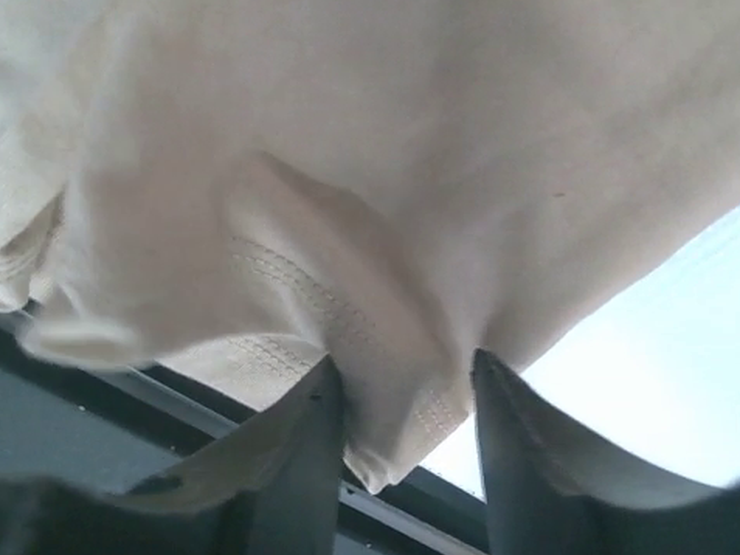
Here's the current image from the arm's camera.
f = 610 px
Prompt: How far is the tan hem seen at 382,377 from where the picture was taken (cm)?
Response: 14.9 centimeters

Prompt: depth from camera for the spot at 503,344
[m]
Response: 0.156 meters

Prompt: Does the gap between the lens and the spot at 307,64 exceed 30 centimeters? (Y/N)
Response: N

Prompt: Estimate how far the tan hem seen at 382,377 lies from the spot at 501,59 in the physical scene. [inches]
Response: 3.1 inches

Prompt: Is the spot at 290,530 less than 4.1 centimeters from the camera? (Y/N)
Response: N

